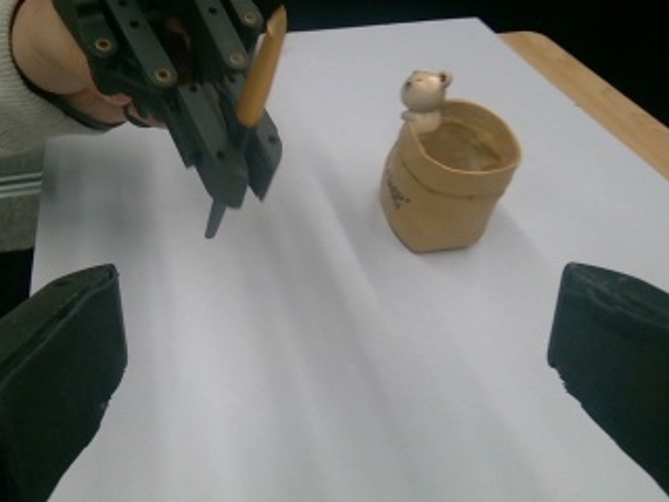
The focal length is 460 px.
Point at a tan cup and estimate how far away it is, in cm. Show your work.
Pixel: (429, 210)
Opposite edges: (409, 248), (479, 107)
Apparent size = √((479 - 409)² + (248 - 107)²) = 157 px
True size ≈ 10.4 cm
Depth = focal length × true size / apparent size = 460 × 10.4 / 157 = 30.5 cm
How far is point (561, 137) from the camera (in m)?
0.42
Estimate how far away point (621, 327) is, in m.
0.07
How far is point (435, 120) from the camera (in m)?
0.28
